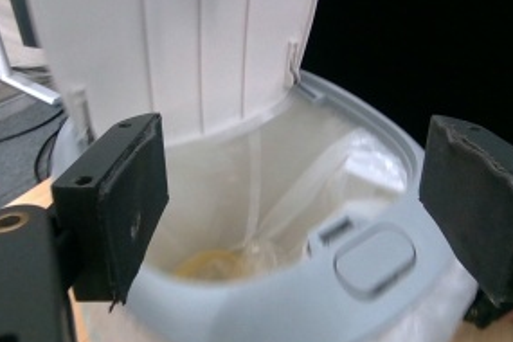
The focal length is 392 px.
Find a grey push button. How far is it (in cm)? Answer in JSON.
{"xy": [375, 258], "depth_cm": 16.7}
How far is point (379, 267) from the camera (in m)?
0.164
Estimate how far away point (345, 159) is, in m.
0.260
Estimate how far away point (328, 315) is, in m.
0.145
